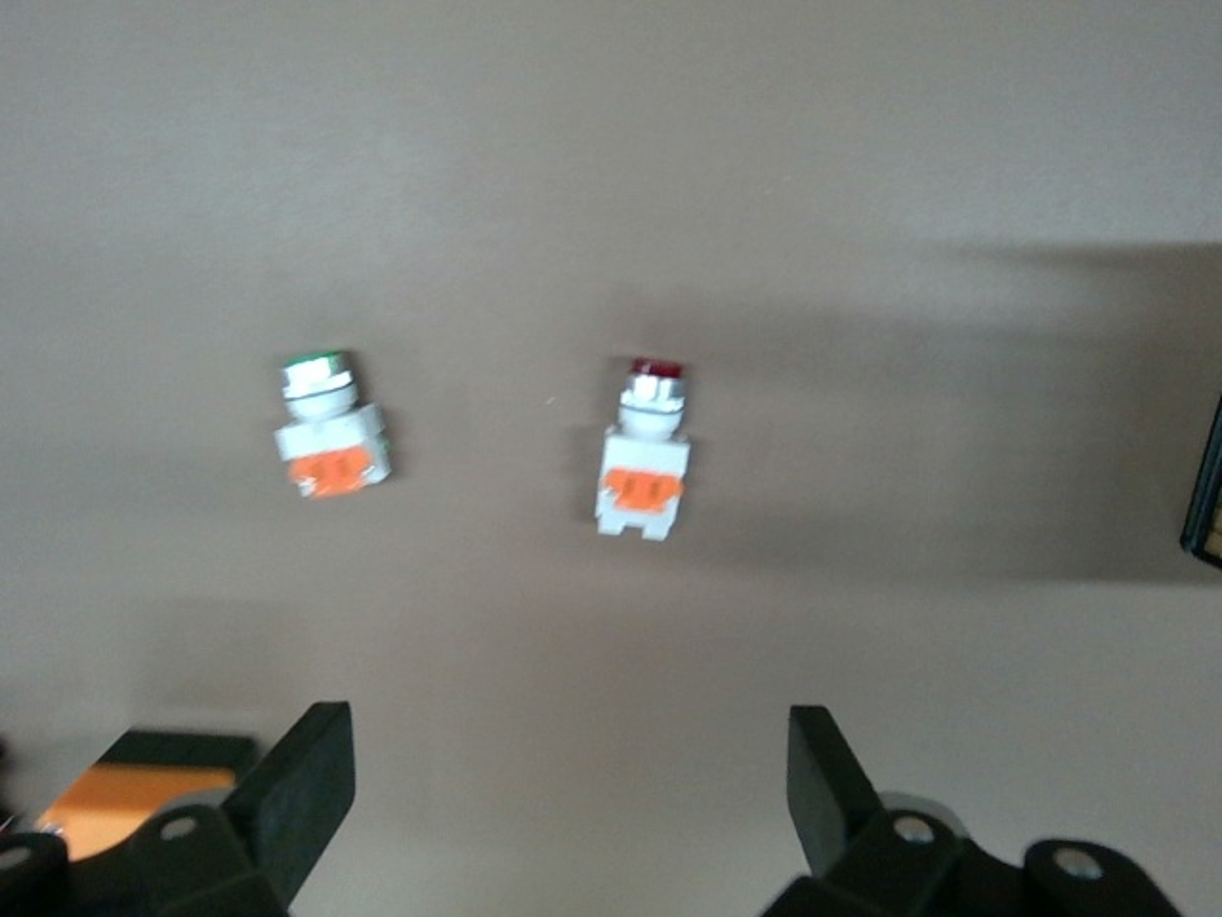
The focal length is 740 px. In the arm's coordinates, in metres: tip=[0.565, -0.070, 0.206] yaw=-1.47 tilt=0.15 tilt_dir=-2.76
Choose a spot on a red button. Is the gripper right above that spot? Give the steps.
Red button: pixel (644, 461)
Where the gripper would land: (577, 493)
Gap right in the image ≈ 0.030 m
Gap up in the image ≈ 0.022 m
Image right, in the arm's axes = (cos(yaw), sin(yaw)) = (cos(-1.47), sin(-1.47)) = (0.101, -0.995)
Image up, in the arm's axes = (-sin(yaw), cos(yaw)) = (0.995, 0.101)
Move = gap right × image right + gap up × image up = 0.030 × (0.101, -0.995) + 0.022 × (0.995, 0.101) = (0.025, -0.028) m
New position = tip + move = (0.565, -0.070) + (0.025, -0.028) = (0.590, -0.098) m
Distance to move = √(0.025² + (-0.028)²) = 0.038 m
Lined up (within 0.02 m)? 0.038 ≥ 0.02, so no
